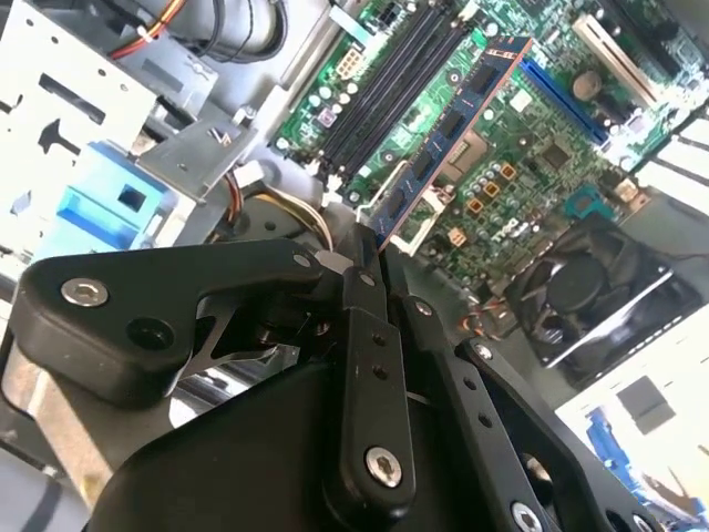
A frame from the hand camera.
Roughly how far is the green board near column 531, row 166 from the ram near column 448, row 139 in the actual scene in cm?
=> roughly 23.6 cm
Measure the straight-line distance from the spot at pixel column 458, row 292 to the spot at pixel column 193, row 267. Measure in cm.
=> I get 34.9 cm.
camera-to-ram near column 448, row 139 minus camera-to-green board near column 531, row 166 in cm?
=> About -20.4 cm.
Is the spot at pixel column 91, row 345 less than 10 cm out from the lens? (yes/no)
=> yes
